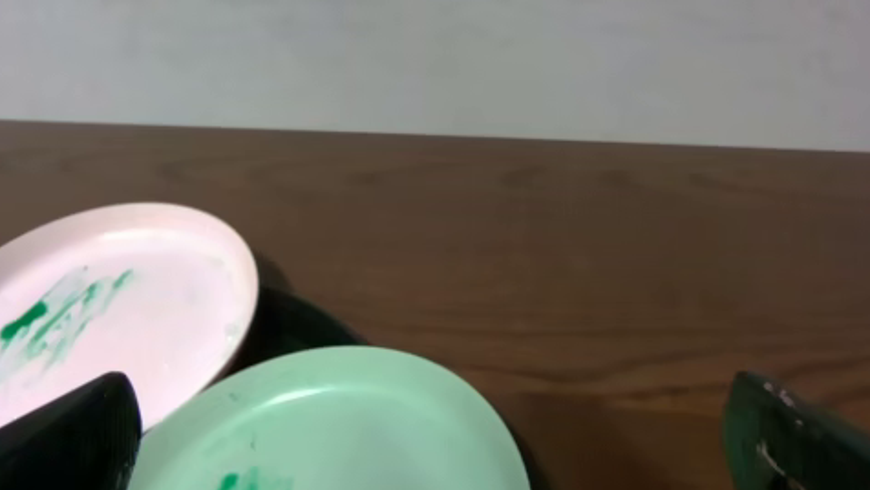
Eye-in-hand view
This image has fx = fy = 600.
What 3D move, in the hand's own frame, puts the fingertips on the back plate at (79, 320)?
left 7.8 inches / down 5.1 inches / forward 8.2 inches

